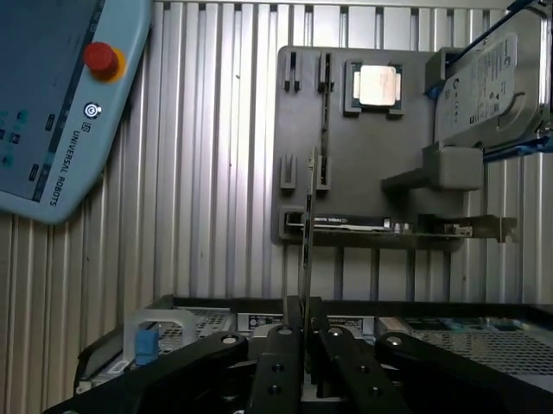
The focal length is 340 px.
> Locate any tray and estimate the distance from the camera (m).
<364, 112>, 0.367 meters
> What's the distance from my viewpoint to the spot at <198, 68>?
0.381 meters
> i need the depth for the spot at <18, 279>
0.374 meters
